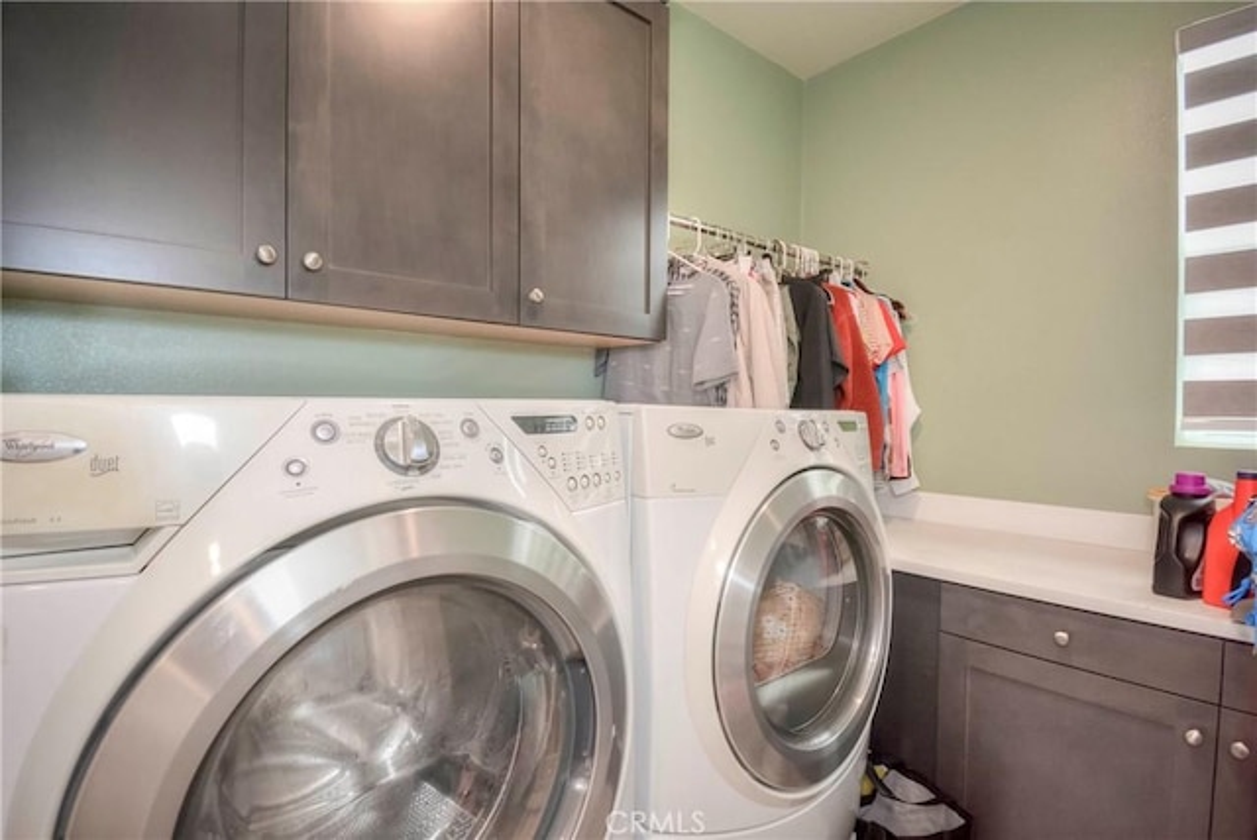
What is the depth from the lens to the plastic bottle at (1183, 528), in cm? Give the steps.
Edges: (1193, 472), (1169, 597)
Physical span parallel to the image plane ≈ 27.0 cm
Span in the image = sqrt((1193 - 1169)^2 + (597 - 472)^2) = 127 px
Focal length ≈ 560 px
Distance from the camera = focal length * physical span / span in the image = 560 * 27.0 / 127 = 119.1 cm
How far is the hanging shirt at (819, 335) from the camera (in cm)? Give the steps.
Edges: (814, 280), (819, 409)
Physical span parallel to the image plane ≈ 39.3 cm
Span in the image = sqrt((819 - 814)^2 + (409 - 280)^2) = 129 px
Distance from the camera = focal length * physical span / span in the image = 560 * 39.3 / 129 = 170.6 cm
